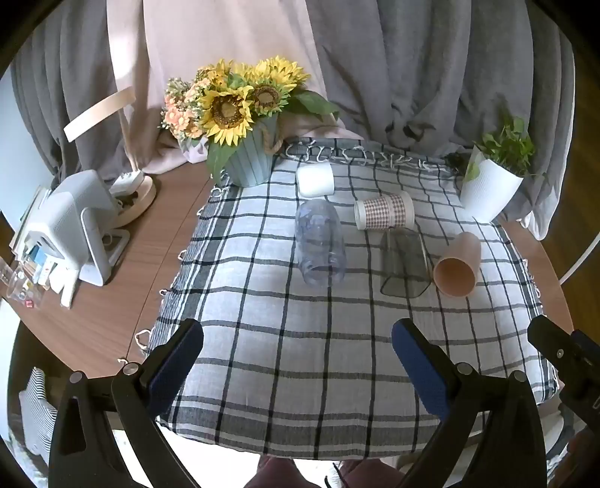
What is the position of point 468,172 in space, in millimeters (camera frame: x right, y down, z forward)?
(347, -166, 352)

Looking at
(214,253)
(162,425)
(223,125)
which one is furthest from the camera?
(214,253)

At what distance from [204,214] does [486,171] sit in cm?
59.5

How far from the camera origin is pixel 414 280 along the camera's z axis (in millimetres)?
330

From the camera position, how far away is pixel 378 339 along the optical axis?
0.905 ft

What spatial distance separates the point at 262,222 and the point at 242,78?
0.259 m

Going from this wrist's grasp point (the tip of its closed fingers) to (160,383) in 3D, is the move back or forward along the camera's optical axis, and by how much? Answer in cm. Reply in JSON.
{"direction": "back", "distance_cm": 6.9}

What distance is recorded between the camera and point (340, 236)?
31.4 centimetres

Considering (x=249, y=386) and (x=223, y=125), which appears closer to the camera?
(x=249, y=386)

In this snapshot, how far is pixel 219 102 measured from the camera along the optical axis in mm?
275

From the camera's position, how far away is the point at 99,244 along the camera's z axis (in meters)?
0.299

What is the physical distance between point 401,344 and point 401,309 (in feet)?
0.780

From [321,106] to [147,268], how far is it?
1.534 ft

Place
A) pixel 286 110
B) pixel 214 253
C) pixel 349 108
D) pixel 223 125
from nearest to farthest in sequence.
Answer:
1. pixel 223 125
2. pixel 214 253
3. pixel 286 110
4. pixel 349 108

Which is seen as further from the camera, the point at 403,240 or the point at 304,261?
the point at 403,240

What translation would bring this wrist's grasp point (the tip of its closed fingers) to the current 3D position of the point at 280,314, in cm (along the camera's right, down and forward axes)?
(-2.3, 4.5, 17.3)

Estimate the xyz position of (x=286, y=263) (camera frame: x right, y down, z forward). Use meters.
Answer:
(-0.017, 0.013, 0.355)

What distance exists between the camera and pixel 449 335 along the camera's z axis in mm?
269

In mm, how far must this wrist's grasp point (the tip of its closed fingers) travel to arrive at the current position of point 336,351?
171

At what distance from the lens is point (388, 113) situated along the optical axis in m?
0.437

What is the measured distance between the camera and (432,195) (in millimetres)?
468

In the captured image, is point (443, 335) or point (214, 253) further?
point (214, 253)

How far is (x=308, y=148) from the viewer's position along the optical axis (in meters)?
0.532

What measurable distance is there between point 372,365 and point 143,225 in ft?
1.678

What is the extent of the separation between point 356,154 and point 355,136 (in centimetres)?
6.5

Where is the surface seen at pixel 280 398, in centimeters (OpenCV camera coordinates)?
(-2.0, 17.0, 23.4)

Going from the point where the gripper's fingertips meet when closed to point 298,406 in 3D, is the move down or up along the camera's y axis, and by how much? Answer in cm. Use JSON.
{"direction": "down", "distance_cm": 14.2}
